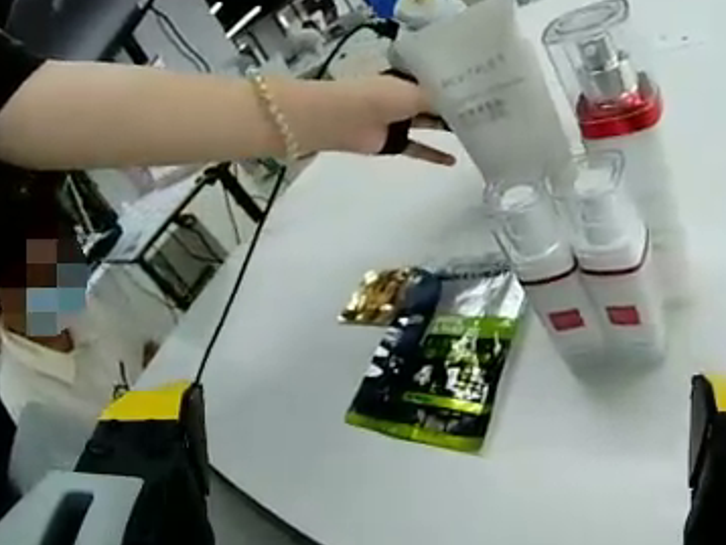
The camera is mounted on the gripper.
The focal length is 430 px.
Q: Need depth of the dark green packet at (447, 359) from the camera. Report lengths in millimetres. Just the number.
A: 282
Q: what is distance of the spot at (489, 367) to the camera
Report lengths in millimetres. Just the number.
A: 257
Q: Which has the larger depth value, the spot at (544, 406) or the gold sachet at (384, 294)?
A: gold sachet at (384, 294)
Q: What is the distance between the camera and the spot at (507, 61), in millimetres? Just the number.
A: 161
